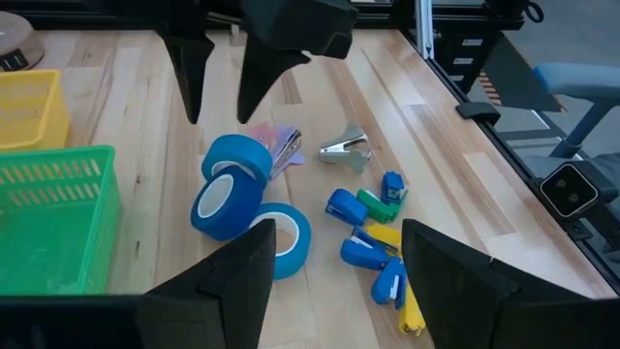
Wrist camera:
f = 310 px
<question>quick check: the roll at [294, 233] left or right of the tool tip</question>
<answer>left</answer>
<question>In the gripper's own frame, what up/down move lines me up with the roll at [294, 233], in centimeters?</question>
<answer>8.2 cm down</answer>
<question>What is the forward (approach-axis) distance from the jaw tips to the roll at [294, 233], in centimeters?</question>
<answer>14.1 cm</answer>
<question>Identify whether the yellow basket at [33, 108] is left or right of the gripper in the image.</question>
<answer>left</answer>
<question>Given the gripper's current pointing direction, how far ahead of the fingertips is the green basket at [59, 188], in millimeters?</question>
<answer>156 mm</answer>
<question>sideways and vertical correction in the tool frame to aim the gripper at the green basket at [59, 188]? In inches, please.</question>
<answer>9.2 in left, then 1.9 in down</answer>
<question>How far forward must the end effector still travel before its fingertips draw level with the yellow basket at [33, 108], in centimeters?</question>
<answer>23.7 cm</answer>
